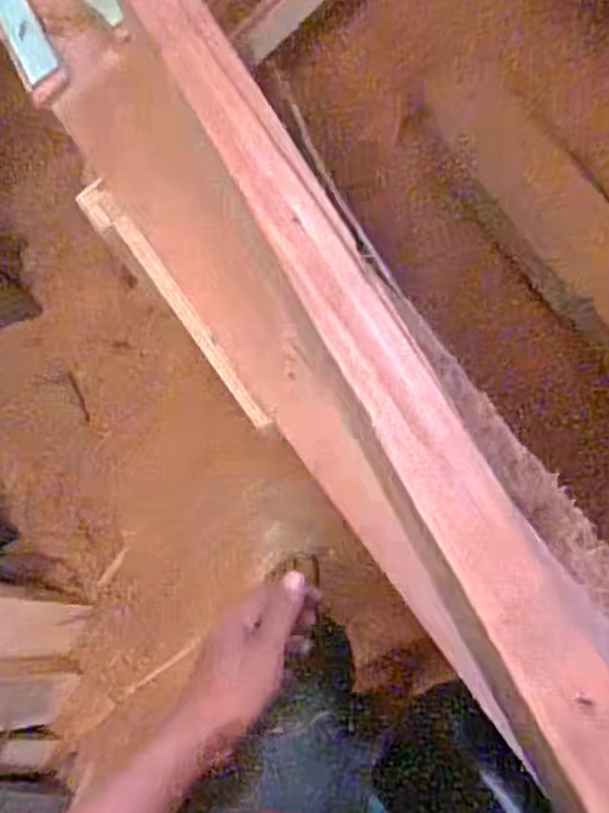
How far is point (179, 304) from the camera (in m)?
0.74
